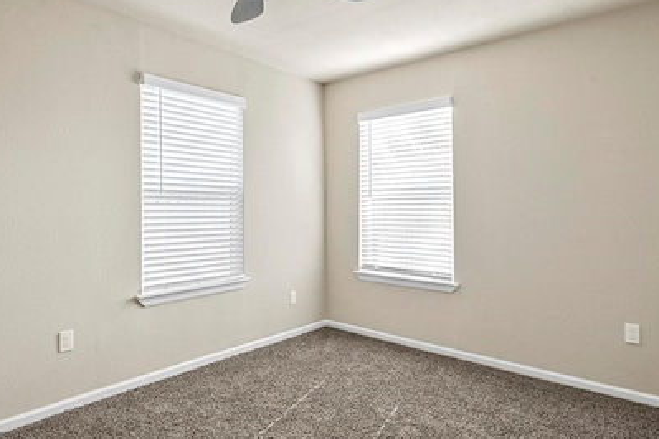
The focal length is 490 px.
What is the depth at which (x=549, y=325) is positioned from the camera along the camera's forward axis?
350 cm

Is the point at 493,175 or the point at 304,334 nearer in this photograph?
the point at 493,175

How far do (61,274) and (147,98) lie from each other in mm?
1295

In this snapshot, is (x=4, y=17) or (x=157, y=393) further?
(x=157, y=393)

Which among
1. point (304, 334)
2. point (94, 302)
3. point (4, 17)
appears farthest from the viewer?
point (304, 334)

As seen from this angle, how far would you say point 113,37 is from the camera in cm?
302

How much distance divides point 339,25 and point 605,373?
9.42ft

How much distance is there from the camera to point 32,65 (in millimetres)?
2616

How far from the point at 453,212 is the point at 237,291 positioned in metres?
1.85

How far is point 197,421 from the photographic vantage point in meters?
2.70

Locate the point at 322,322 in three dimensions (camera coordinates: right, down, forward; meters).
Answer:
(-0.08, 1.01, 4.80)

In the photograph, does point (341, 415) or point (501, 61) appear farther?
point (501, 61)

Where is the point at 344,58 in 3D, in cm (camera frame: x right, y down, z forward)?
(11, -134, 402)

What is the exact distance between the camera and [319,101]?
475 centimetres

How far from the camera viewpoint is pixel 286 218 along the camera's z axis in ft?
14.3

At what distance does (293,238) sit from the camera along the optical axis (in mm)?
4451

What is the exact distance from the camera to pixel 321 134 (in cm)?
475

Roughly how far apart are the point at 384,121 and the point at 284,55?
106cm

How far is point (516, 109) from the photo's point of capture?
141 inches

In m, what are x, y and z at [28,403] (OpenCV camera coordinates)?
(-1.70, 1.03, 2.64)

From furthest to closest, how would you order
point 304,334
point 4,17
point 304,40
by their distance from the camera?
point 304,334
point 304,40
point 4,17

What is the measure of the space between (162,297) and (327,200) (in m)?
2.00

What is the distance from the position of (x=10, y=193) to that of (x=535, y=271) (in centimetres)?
339
